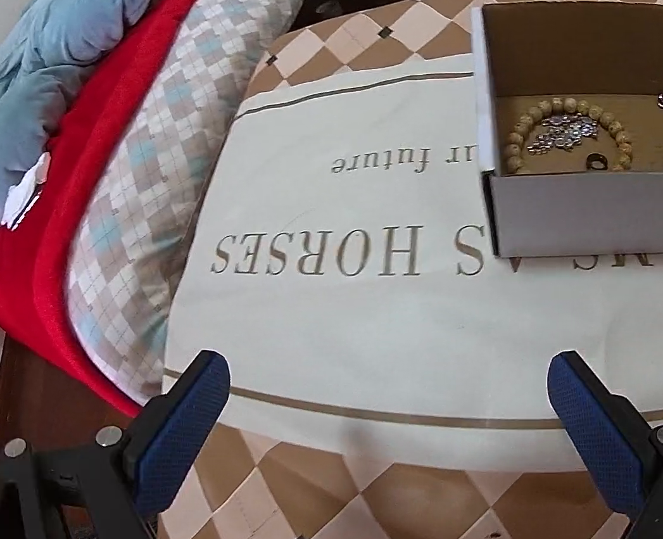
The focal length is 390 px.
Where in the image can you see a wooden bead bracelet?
(568, 126)

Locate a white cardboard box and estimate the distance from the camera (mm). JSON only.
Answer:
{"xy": [638, 208], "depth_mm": 115}

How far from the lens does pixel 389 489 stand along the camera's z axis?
0.160m

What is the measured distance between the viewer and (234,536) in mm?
180

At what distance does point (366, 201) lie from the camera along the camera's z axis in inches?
8.98

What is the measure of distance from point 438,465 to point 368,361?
0.062 m

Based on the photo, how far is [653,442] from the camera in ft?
0.181

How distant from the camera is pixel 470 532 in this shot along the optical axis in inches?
5.37

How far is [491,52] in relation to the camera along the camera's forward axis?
0.616 feet

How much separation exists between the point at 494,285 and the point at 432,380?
54mm

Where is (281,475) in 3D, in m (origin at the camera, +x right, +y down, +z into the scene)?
(-0.029, 0.108, 0.184)

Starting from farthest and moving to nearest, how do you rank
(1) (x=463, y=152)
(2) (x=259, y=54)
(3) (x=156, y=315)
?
(2) (x=259, y=54), (3) (x=156, y=315), (1) (x=463, y=152)

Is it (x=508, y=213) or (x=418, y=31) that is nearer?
(x=508, y=213)

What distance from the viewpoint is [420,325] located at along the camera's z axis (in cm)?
18.6

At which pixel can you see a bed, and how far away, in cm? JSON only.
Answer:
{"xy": [142, 76], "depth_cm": 39.2}

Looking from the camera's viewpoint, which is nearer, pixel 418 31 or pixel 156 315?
pixel 418 31

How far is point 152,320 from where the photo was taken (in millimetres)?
315

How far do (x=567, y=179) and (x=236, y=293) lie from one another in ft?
0.645

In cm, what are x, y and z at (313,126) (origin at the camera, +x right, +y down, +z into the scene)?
(-1.6, -10.6, 27.7)

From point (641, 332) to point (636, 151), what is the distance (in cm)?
10.8
